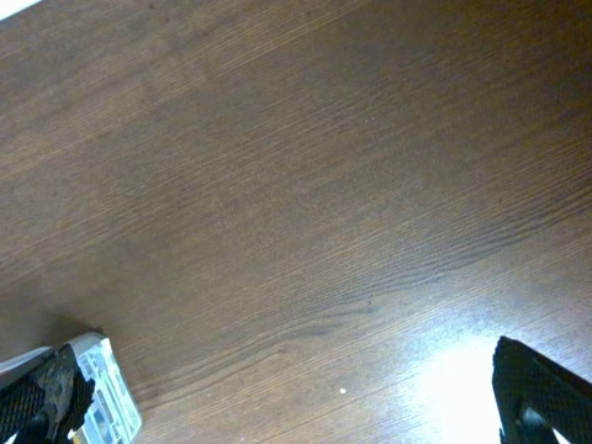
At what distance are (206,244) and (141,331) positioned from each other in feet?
0.353

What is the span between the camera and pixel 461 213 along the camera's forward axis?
0.401m

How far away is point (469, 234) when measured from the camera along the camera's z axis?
401 millimetres

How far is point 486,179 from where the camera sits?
0.402 metres

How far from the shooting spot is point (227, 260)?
1.280ft

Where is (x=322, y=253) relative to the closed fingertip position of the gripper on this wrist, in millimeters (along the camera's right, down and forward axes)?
(32, -4, 300)

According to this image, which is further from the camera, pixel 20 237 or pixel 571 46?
pixel 571 46

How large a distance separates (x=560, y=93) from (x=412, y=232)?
0.199 metres

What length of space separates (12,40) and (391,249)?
0.433m

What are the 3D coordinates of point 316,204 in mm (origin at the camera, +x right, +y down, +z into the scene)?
(19, -17, 394)

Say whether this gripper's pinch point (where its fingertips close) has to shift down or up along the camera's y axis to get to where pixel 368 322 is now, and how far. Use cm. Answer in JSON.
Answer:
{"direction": "down", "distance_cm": 6.4}

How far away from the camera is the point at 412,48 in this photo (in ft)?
1.310

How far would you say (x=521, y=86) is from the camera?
0.404 metres

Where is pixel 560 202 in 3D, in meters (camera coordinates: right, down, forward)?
(0.258, -0.019, 0.405)

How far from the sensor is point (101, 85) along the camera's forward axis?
1.265 ft

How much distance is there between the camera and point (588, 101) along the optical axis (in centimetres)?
40.6

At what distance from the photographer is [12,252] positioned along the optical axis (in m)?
0.380

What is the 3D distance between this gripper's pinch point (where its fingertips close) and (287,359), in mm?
315

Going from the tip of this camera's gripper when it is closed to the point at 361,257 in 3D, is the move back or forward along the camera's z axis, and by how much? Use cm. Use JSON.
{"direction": "forward", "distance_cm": 30.2}

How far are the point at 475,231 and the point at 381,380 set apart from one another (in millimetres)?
172

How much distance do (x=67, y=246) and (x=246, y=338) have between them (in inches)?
7.88

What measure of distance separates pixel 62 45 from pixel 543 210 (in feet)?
1.655

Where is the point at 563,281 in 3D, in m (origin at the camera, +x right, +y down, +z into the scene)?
(0.260, 0.059, 0.406)

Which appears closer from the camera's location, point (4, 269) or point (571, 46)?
point (4, 269)
